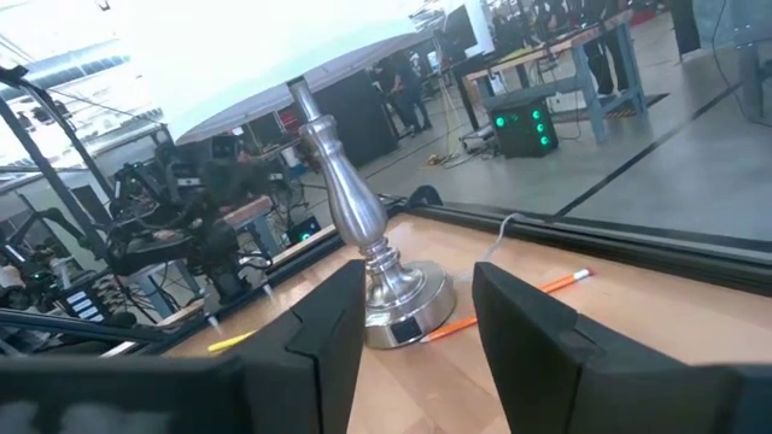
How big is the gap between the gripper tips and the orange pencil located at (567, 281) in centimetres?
approx. 33.5 centimeters

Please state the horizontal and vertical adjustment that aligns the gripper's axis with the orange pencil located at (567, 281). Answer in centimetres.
right by 17.2 centimeters and down by 14.3 centimeters

